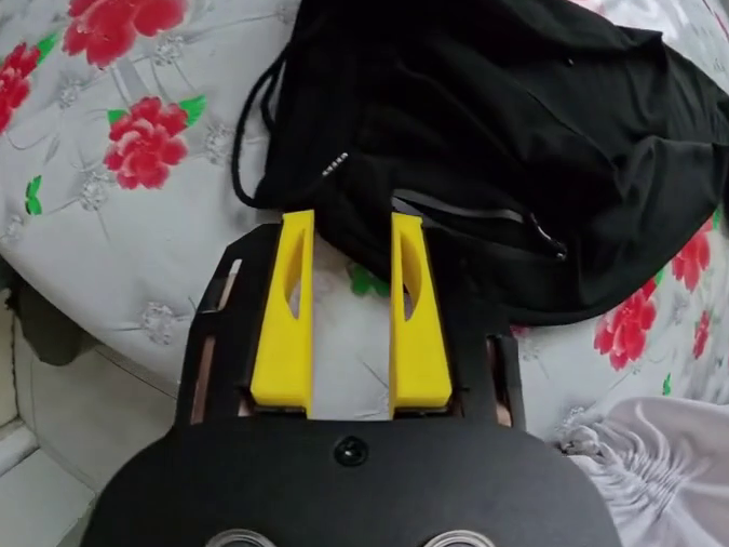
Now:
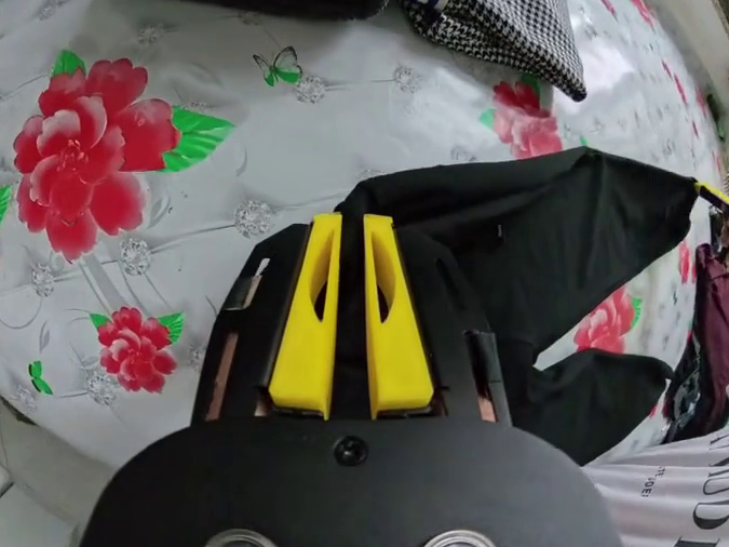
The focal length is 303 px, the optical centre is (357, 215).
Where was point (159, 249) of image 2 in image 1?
[194, 40]
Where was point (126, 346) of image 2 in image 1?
[137, 137]
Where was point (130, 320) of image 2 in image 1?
[148, 110]
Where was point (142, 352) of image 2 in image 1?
[151, 142]
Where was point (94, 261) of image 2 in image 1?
[126, 62]
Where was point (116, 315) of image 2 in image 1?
[134, 107]
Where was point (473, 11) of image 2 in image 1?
out of view
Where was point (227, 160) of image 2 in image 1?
out of view
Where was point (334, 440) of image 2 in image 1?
on the gripper
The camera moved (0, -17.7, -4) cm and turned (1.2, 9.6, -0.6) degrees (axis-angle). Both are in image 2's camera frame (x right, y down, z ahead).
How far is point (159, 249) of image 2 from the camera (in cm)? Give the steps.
In image 1: (194, 40)
Lens distortion: too large to triangulate
Estimated depth ≈ 23.1 cm
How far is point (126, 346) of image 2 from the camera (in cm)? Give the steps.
In image 1: (137, 137)
Lens distortion: too large to triangulate
Estimated depth ≈ 20.9 cm
